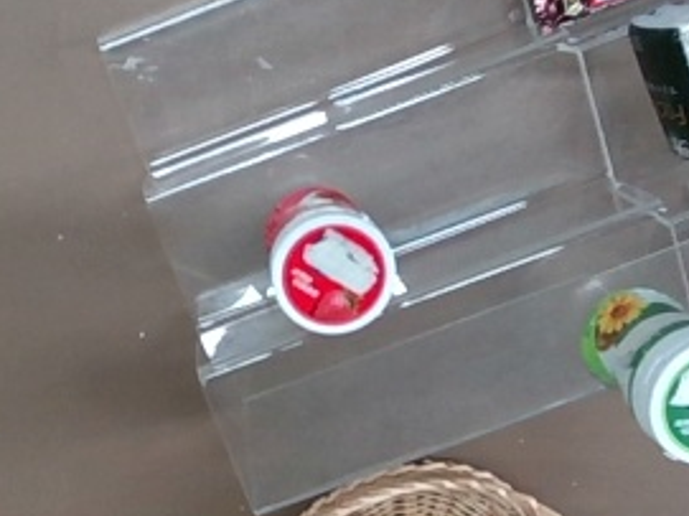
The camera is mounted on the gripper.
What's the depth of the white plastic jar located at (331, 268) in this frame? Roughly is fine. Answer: 41 cm
